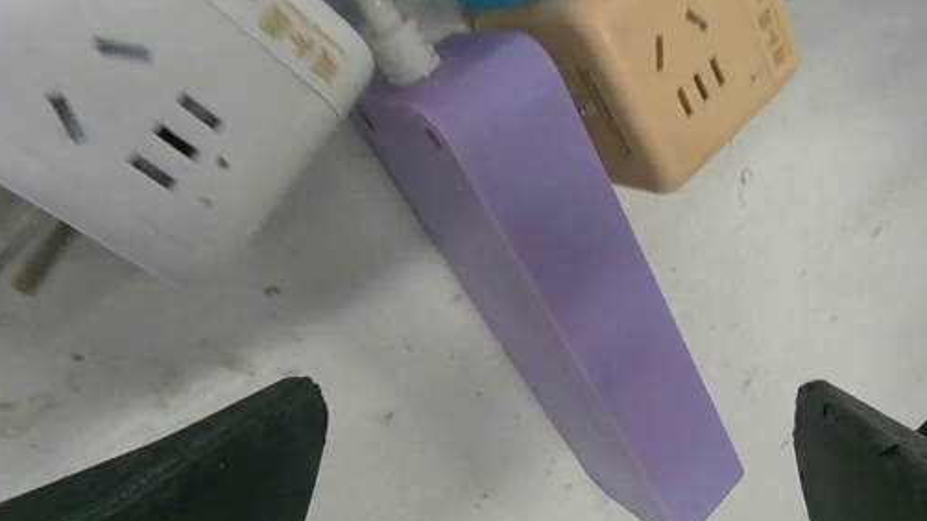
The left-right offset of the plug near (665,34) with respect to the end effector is 1 inch to the right.
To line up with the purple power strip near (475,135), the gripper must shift left.
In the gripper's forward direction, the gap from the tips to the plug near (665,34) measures 3 inches.
